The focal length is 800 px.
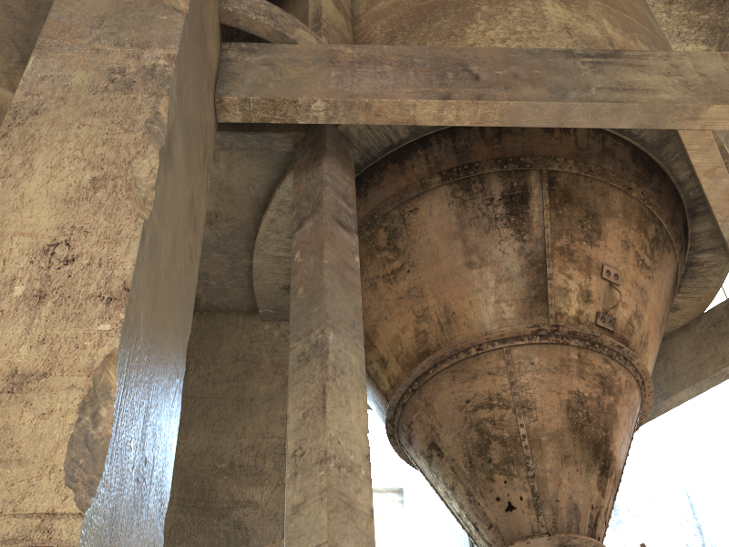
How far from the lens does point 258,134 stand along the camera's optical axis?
5.92 meters

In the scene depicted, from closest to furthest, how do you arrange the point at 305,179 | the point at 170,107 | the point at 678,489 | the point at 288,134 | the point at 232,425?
the point at 170,107, the point at 305,179, the point at 288,134, the point at 232,425, the point at 678,489

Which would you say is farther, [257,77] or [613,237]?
[613,237]

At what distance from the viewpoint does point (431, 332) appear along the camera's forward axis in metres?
5.64

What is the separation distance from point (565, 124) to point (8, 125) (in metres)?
3.39

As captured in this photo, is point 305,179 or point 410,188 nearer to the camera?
point 305,179

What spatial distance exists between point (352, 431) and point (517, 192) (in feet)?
8.08

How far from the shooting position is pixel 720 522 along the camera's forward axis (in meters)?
47.5

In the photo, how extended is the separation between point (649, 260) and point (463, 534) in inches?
1352

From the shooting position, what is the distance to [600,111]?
5216mm

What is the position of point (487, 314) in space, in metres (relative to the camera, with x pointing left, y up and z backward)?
(-0.84, -0.29, -5.49)

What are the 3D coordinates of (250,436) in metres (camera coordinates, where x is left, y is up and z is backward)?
(0.93, -1.31, -6.36)

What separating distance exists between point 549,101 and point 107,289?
11.3 feet

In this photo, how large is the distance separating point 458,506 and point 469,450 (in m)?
0.43

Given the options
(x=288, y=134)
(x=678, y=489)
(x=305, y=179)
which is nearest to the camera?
(x=305, y=179)

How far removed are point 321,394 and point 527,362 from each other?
1.79m

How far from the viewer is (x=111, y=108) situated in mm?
3295

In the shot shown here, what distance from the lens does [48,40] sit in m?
3.65

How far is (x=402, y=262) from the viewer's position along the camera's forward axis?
5.88 meters

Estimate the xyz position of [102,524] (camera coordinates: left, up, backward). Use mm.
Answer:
(733, -697, -2147)

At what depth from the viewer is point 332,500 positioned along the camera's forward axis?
143 inches

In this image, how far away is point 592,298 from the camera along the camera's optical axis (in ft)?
18.3
